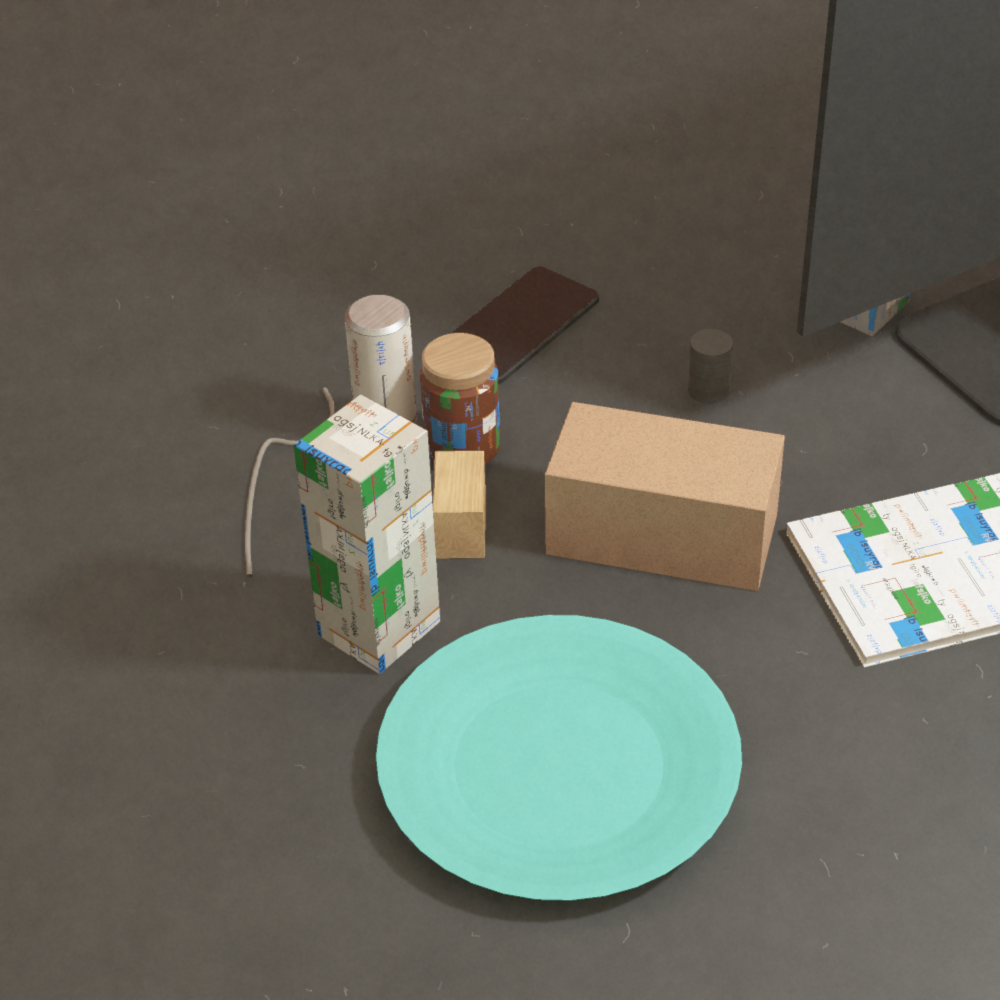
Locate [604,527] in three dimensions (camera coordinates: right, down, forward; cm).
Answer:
(8.2, 2.2, 155.8)

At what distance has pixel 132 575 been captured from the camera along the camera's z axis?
1.592m

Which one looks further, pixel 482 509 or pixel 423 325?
pixel 423 325

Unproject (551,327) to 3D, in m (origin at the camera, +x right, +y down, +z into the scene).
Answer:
(0.047, -0.156, 1.797)

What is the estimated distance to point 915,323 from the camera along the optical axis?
1785 millimetres

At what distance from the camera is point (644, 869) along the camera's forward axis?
1350mm

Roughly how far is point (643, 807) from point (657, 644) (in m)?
0.143

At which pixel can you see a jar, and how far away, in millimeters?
[460,395], 1610 millimeters

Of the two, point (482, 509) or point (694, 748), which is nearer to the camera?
point (694, 748)

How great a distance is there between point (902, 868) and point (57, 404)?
0.840m

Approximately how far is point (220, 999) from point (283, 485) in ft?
1.627

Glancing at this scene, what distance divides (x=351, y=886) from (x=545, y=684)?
224 millimetres

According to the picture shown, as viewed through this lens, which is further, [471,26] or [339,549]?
[471,26]

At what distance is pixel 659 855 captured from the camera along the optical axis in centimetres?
136.0

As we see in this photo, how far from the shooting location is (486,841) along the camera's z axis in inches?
54.42

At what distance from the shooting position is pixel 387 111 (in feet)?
6.825

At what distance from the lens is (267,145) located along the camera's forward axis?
6.691ft

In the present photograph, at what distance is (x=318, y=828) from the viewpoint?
4.607 feet

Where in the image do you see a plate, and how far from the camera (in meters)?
(559, 757), 1.440 meters
